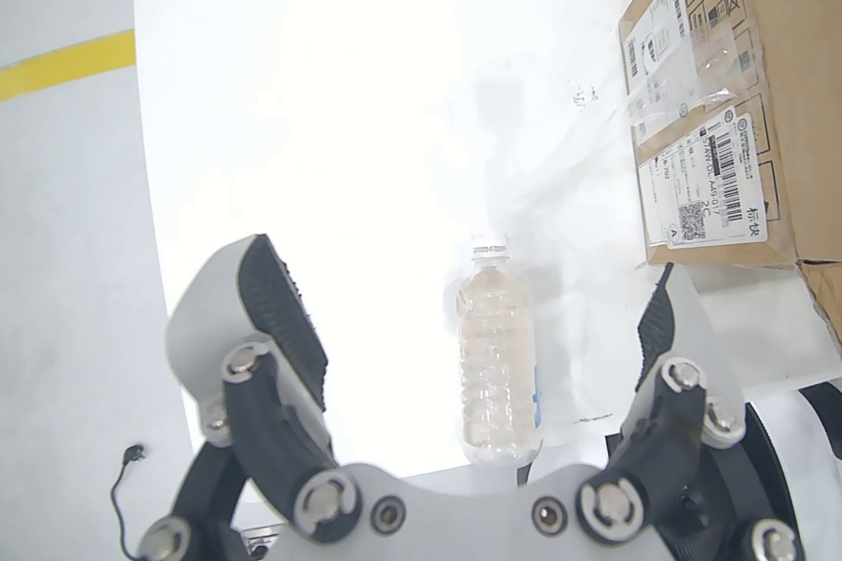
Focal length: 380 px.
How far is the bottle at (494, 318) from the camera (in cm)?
28.0
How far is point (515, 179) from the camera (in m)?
0.35
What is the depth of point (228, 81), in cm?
33.9
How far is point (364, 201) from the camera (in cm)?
34.3
